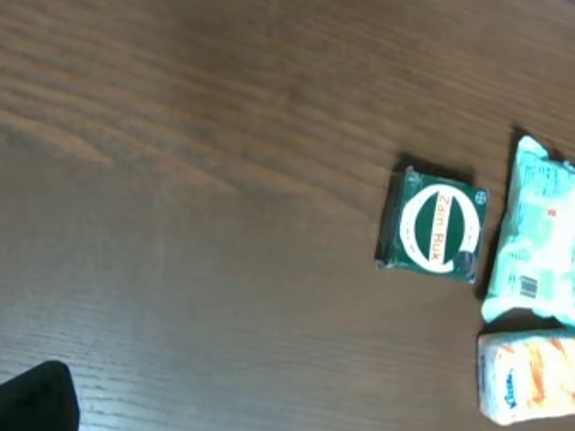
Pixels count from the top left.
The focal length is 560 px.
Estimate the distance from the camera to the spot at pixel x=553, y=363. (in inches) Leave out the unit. 14.3
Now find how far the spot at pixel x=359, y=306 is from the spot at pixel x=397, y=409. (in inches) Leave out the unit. 2.9
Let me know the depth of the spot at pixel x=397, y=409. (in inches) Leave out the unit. 14.6
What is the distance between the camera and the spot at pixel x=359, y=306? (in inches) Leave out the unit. 14.5
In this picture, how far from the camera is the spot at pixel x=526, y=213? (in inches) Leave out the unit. 14.3
